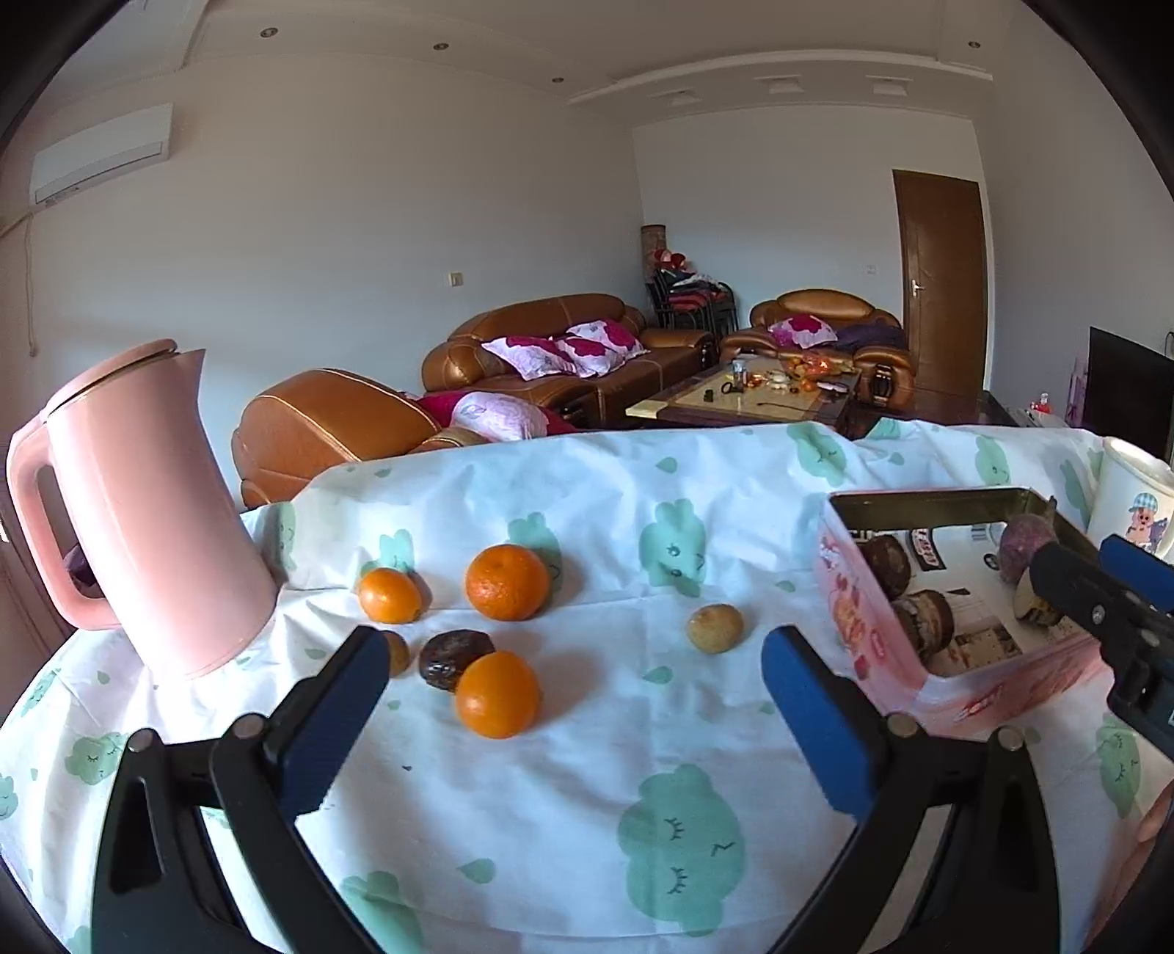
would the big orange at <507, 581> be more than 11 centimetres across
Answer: nope
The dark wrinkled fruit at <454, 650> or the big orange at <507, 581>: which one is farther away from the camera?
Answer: big orange
